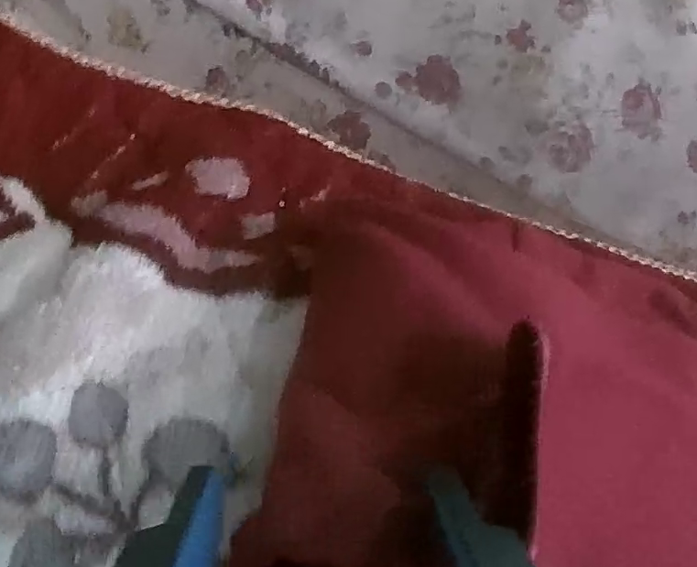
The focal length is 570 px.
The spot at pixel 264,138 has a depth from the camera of 275 mm.
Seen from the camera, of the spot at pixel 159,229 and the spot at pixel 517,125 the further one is the spot at pixel 517,125.
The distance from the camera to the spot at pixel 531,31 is 258 mm.
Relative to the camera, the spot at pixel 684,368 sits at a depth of 189 mm.
